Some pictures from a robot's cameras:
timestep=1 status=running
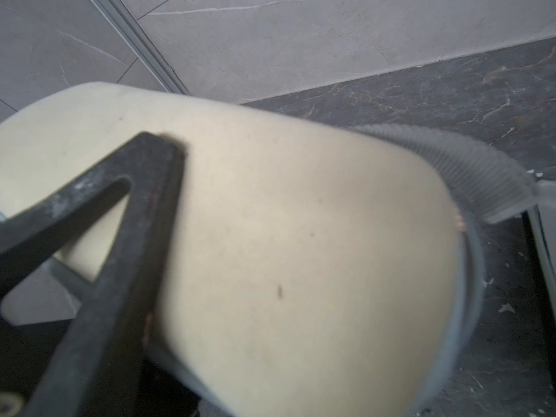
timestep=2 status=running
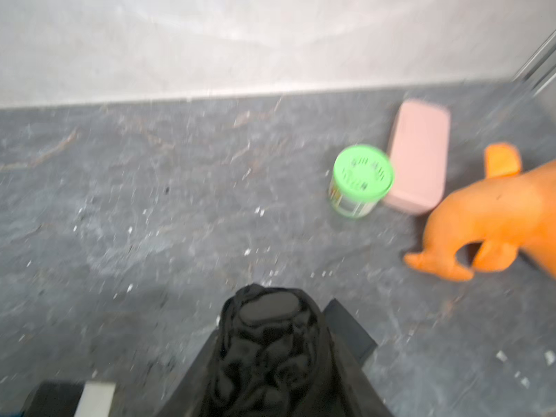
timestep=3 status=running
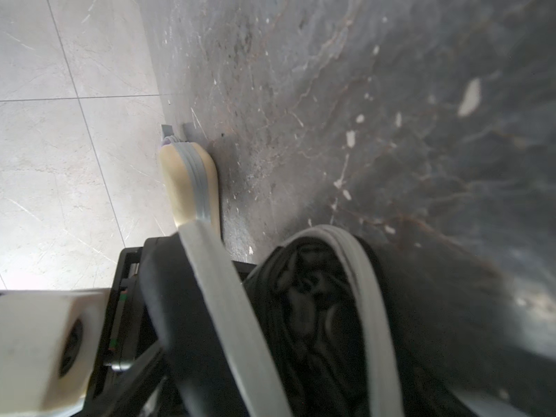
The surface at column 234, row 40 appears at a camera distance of 150 mm.
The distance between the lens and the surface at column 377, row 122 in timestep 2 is 373 mm.
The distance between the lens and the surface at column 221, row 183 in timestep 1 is 67 mm.
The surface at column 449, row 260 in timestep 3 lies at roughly 66 mm from the camera.
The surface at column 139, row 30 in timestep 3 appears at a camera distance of 596 mm.
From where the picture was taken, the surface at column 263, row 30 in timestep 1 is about 444 mm away.
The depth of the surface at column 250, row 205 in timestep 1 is 61 mm.
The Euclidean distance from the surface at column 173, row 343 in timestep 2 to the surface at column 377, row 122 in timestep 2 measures 395 mm.
